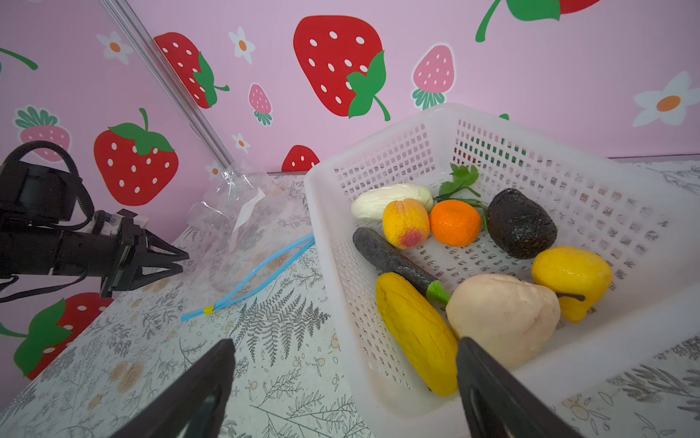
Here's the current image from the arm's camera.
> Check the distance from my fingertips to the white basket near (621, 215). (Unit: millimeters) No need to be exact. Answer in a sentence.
The white basket is located 268 mm from the end effector's fingertips.
